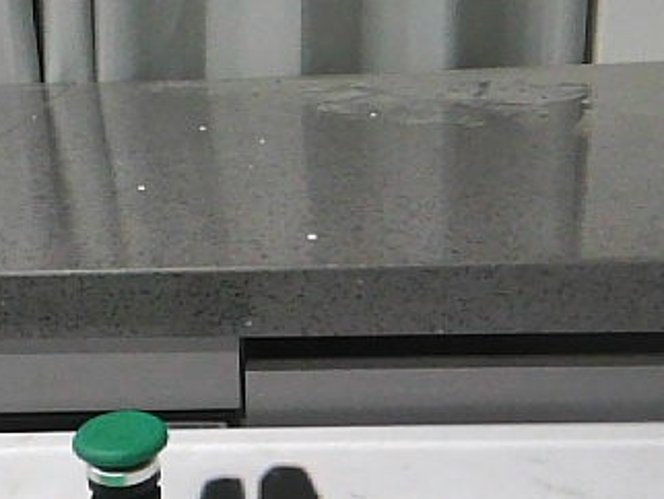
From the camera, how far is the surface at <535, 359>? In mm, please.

The camera is separated from the surface at <535, 359> by 571 millimetres.

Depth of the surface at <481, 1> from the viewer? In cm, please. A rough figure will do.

From the viewpoint of this photo, the surface at <481, 1> is 113 centimetres away.

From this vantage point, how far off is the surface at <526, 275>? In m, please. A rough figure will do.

From where the picture was taken, the surface at <526, 275> is about 0.53 metres away.

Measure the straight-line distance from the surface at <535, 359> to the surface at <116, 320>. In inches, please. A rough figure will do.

The distance separating the surface at <535, 359> and the surface at <116, 320> is roughly 9 inches.

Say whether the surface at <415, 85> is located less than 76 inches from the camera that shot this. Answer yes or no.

yes

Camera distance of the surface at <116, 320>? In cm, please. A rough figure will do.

The camera sees the surface at <116, 320> at a depth of 53 centimetres.

